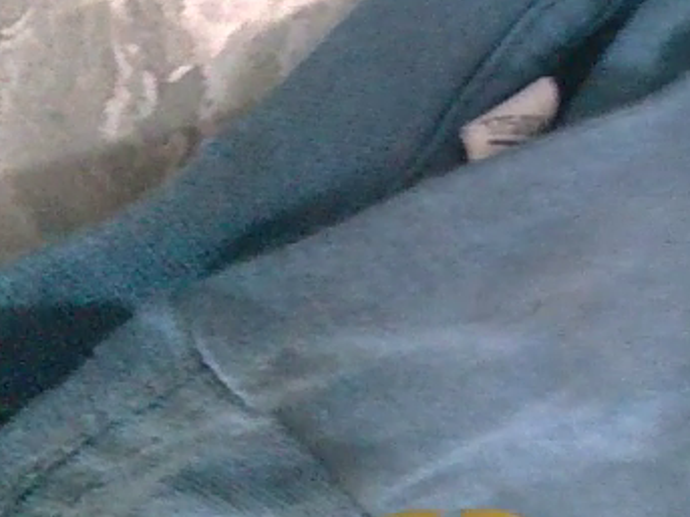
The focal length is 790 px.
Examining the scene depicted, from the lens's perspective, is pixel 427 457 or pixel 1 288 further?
pixel 427 457

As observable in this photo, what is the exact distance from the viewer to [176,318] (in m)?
0.080

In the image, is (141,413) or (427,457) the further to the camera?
(427,457)

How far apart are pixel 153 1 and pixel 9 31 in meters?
0.013

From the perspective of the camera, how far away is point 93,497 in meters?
0.083

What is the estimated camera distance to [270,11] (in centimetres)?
8.5

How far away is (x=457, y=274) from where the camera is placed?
9.1 centimetres

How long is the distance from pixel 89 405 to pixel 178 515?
2.0 cm

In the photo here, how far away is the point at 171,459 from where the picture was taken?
0.284 ft

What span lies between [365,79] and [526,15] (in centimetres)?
2.1

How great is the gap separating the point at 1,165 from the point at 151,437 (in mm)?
31

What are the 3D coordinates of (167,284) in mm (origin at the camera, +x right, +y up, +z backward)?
(-18, -3, -84)

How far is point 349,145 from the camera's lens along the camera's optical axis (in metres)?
0.089

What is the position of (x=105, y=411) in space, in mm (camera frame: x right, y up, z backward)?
(-23, -15, -80)

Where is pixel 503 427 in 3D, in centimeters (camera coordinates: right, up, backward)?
(2.2, -2.4, -10.9)

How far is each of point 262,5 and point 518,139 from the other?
0.033 m

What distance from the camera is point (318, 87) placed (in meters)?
0.085

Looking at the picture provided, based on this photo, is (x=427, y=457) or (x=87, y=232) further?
(x=427, y=457)

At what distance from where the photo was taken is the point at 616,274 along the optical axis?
9.9cm

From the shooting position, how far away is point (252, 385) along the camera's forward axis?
8.7cm

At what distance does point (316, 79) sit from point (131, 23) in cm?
1.9
